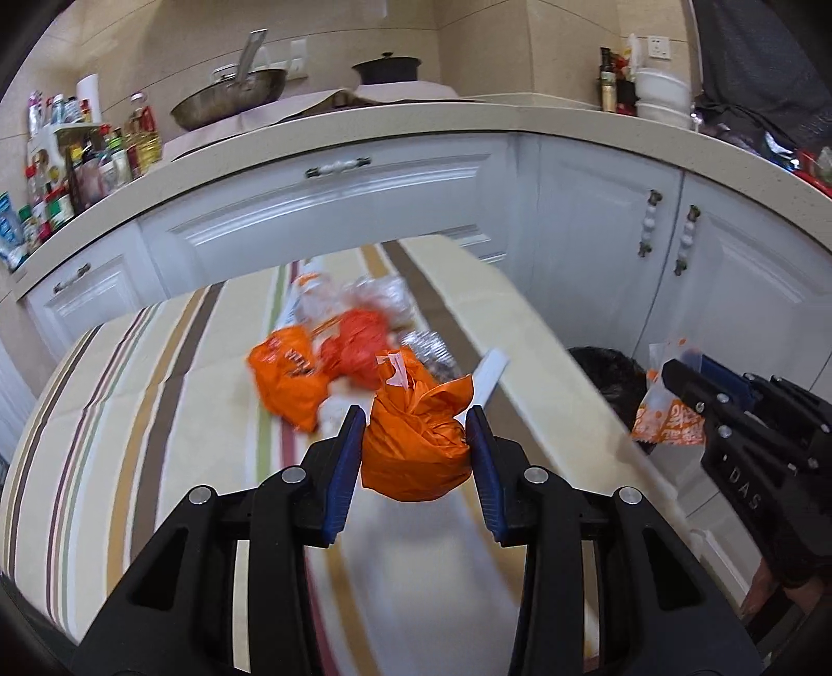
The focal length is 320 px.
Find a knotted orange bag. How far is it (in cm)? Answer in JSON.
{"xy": [414, 451], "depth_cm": 10.0}
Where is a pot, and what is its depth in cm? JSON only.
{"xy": [388, 69], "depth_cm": 61.2}
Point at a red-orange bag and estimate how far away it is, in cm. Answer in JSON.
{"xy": [290, 384], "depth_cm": 20.9}
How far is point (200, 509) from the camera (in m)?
0.06
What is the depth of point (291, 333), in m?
0.25
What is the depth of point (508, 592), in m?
0.12
